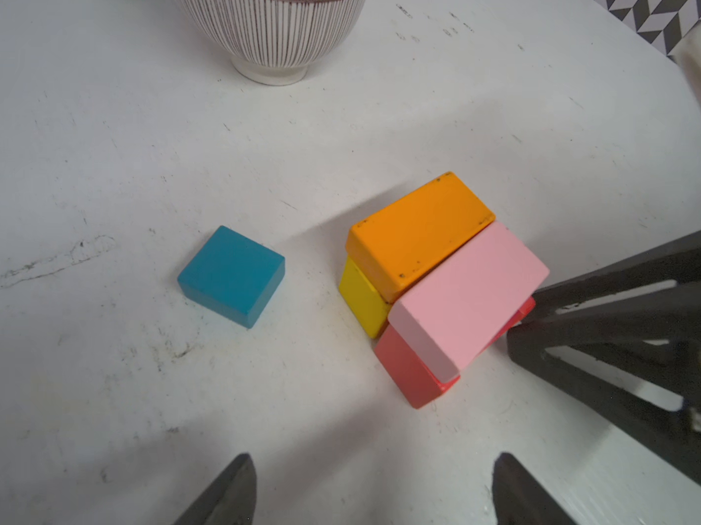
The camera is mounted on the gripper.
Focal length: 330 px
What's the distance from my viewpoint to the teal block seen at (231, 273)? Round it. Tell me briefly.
About 14 cm.

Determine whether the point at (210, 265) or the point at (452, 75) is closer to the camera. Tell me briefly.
The point at (210, 265), I think.

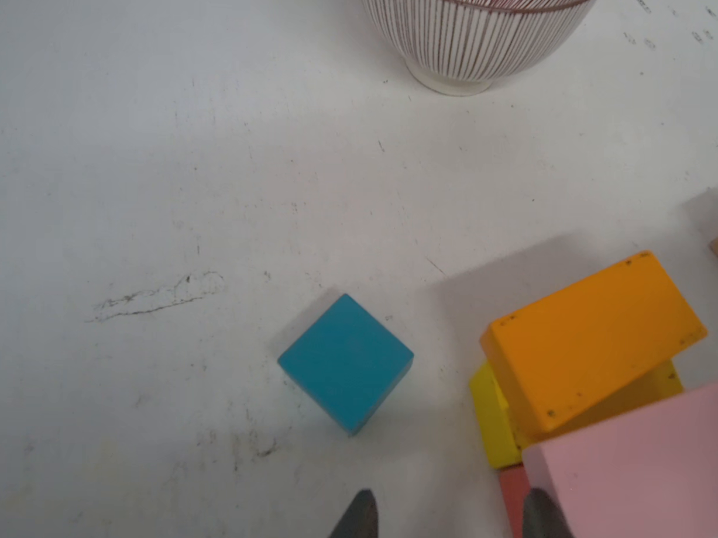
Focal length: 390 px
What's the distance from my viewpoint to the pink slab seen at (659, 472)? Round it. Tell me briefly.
About 8 cm.

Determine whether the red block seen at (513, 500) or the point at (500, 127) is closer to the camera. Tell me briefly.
The red block seen at (513, 500), I think.

